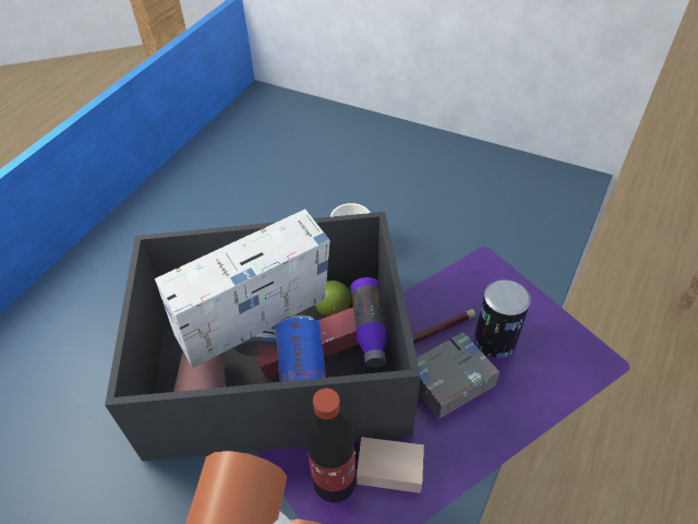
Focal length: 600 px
Judging by eye, the block at (390, 464) is 83.0 cm from the camera.
Depth comparison of the bottle at (331, 449) and the spot at pixel (34, 431): the farther is the spot at pixel (34, 431).
The spot at pixel (385, 514) appears at a camera distance of 81.7 cm.
The real-world distance between the can at (502, 318) and the spot at pixel (189, 427) is approximately 47.1 cm.
The box at (245, 286) appears at a camera distance of 75.5 cm.
As for the spot at pixel (208, 276) and the can at (502, 318), the farther away is the can at (502, 318).
Out of the spot at pixel (472, 211) and the spot at pixel (521, 297), the one further from the camera is the spot at pixel (472, 211).
From where the picture was taken, the spot at pixel (151, 40) is about 201.6 cm away.
